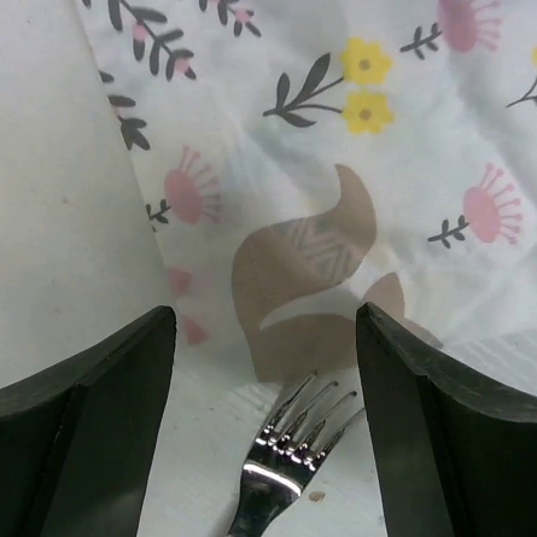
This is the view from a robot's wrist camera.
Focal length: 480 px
<question>Is the fork at a distance of less than 100 mm from the tips of the gripper fingers?</question>
<answer>yes</answer>
